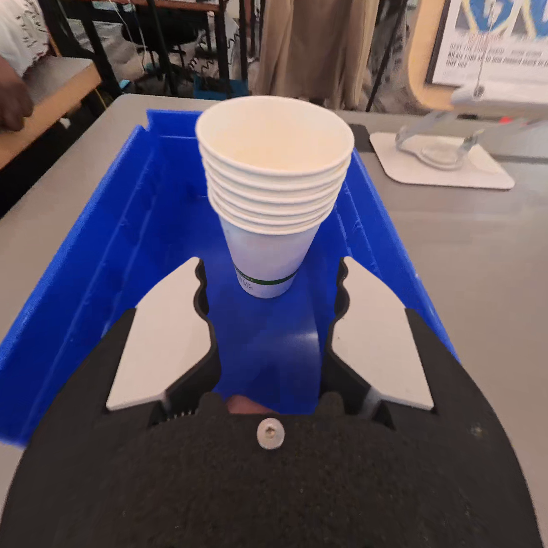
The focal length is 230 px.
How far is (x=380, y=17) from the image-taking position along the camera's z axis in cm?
172.3

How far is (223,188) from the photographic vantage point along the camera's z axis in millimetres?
125

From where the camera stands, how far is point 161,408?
6.0 centimetres

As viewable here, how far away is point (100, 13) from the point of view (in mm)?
1632

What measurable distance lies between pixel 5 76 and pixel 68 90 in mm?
163

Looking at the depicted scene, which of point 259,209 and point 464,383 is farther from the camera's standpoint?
point 259,209

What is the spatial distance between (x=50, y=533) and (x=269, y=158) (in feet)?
0.580

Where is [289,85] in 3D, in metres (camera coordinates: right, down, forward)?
(0.101, -1.197, 1.460)

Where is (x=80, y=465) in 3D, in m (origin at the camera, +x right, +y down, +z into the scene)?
(-0.040, 0.040, 0.047)

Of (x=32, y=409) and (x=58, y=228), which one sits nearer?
(x=32, y=409)

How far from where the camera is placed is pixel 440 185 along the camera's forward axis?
380 millimetres

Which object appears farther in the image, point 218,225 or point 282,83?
point 282,83

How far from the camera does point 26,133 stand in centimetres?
33.2

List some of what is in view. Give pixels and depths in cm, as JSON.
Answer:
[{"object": "blue bin", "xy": [118, 251], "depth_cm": 17.9}]

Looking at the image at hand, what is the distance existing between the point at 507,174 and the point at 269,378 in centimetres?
53.6

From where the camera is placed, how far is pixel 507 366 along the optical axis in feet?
0.710

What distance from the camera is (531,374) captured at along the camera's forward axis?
0.699 ft

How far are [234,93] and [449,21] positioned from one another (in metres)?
2.072
